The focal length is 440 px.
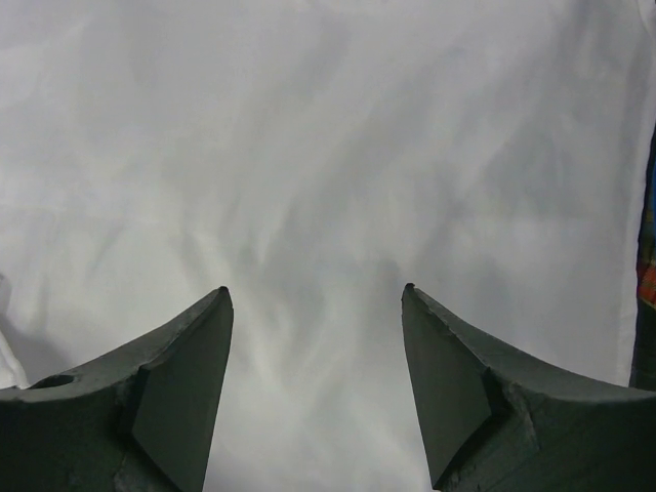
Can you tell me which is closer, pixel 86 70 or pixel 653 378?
pixel 653 378

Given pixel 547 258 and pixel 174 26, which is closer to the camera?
pixel 547 258

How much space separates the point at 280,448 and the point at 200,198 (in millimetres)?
154

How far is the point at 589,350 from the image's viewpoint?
0.236m

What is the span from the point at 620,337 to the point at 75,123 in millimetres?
338

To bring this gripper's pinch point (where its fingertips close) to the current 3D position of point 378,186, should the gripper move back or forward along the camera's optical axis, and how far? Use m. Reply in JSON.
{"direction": "forward", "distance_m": 0.100}

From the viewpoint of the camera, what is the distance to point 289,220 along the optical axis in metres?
0.256

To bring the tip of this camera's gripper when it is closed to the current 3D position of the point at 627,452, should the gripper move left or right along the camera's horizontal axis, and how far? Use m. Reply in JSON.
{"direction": "right", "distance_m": 0.035}

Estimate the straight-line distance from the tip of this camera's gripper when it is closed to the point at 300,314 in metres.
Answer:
0.108

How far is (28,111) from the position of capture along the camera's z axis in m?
0.277

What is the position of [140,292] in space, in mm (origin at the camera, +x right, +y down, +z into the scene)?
(-114, 28, 267)

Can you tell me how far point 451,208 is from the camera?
245 millimetres

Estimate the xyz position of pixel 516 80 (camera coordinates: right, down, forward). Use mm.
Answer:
(102, -90, 241)

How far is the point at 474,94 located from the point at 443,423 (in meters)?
0.196

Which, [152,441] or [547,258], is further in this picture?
[547,258]

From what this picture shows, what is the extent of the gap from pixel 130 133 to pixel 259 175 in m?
0.086

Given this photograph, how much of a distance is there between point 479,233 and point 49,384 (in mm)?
216

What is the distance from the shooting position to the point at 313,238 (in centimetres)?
25.4

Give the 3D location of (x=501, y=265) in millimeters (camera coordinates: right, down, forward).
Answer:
(94, 11, 241)

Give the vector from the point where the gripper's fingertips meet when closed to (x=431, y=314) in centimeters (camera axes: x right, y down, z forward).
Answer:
(3.1, 0.0, -3.3)

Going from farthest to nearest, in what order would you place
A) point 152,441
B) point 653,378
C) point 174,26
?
point 174,26 > point 653,378 > point 152,441

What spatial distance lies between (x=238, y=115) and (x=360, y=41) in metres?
0.082

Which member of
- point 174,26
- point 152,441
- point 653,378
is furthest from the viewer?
point 174,26

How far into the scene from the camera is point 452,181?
0.245 m

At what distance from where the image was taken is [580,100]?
0.237 metres

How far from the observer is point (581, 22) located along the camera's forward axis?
0.778 feet

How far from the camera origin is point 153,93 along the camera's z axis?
0.266 meters
